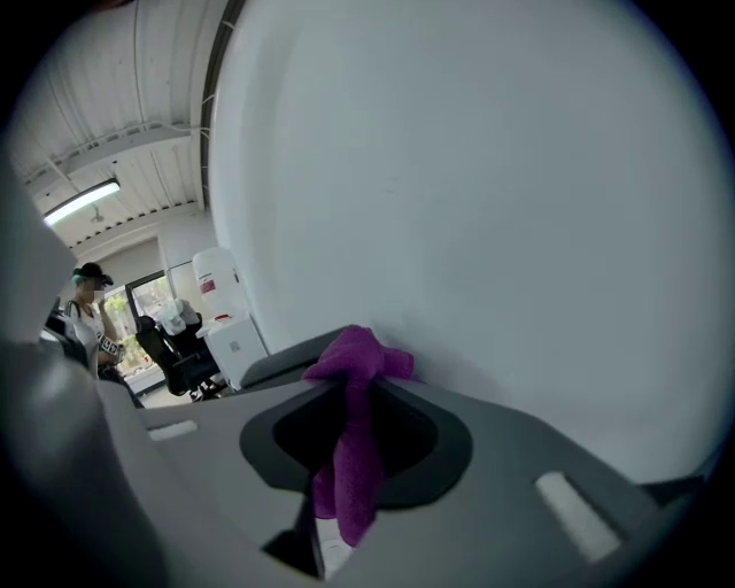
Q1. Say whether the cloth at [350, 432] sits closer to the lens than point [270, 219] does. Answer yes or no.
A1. Yes

